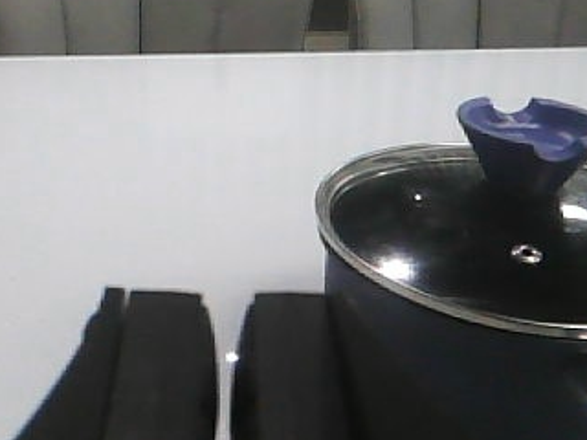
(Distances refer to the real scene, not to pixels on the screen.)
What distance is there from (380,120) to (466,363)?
0.447 m

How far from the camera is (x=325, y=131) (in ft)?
2.421

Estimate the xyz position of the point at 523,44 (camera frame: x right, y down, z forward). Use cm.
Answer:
(36.9, -28.2, 146.1)

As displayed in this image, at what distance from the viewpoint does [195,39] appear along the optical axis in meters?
1.395

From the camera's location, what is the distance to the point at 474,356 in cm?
33.8

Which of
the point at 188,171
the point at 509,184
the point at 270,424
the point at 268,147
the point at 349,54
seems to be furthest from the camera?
the point at 349,54

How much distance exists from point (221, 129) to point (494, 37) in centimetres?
85.8

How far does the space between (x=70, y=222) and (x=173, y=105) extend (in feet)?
0.775

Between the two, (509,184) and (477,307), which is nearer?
(477,307)

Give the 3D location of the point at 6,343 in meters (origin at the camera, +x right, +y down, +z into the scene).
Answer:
(-0.144, 0.062, 0.449)

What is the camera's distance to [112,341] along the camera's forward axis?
101mm

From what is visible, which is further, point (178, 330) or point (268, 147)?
point (268, 147)

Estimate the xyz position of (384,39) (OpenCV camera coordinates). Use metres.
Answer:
(0.136, -0.271, 1.345)

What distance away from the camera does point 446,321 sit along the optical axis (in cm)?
33.7

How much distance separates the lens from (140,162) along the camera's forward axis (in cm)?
66.1

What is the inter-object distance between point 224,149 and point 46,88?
8.28 inches

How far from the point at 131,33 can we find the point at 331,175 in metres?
1.041

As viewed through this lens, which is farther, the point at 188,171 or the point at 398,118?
the point at 398,118

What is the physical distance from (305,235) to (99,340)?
0.471 m

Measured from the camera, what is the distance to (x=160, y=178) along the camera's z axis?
0.637m

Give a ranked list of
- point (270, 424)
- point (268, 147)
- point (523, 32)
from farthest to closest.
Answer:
1. point (523, 32)
2. point (268, 147)
3. point (270, 424)

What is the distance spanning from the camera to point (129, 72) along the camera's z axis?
33.52 inches

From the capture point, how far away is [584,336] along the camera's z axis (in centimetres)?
32.7
